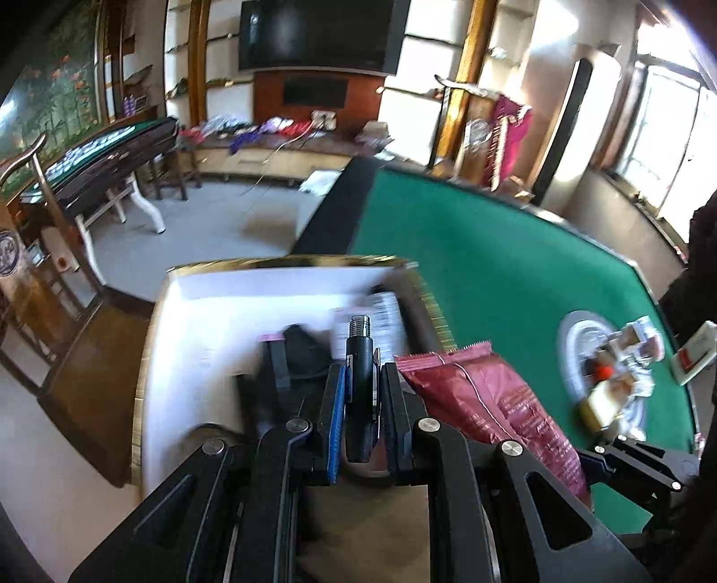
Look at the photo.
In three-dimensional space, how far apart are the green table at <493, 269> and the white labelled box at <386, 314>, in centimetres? Close to 21.2 centimetres.
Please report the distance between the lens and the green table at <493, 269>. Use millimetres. Approximately 355 millimetres.
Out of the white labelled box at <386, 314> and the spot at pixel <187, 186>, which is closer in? the white labelled box at <386, 314>
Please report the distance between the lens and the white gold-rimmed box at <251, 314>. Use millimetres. Somewhere near 230 millimetres.
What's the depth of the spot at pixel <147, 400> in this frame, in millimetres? Estimated at 137 millimetres.
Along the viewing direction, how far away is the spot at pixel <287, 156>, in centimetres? Somewhere near 163.7 centimetres.
